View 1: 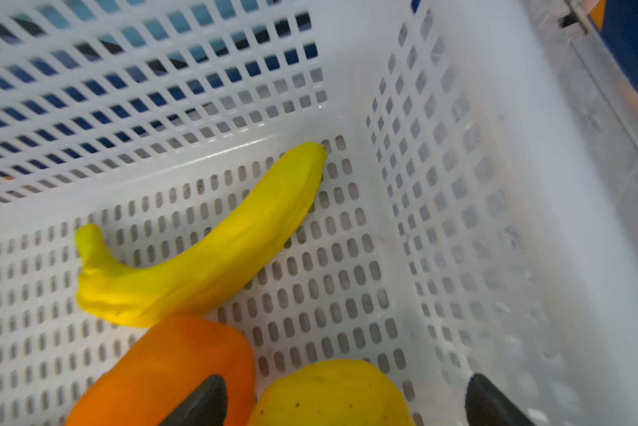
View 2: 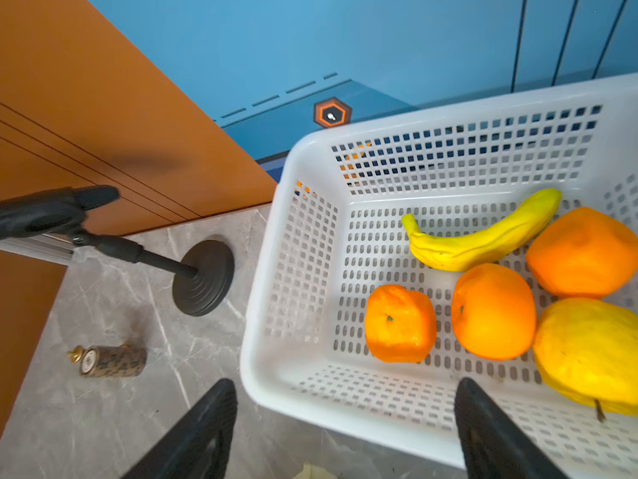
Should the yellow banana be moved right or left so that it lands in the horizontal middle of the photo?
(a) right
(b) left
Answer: (b) left
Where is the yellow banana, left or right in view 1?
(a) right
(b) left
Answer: (b) left
